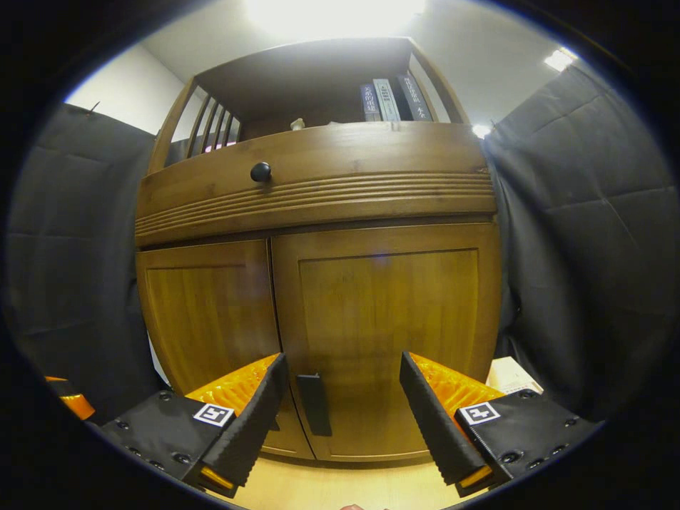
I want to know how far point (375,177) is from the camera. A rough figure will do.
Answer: Depth: 24 centimetres.
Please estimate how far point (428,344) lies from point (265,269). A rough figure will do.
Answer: Straight line: 21 centimetres.
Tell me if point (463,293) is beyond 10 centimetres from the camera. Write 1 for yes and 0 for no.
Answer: 1
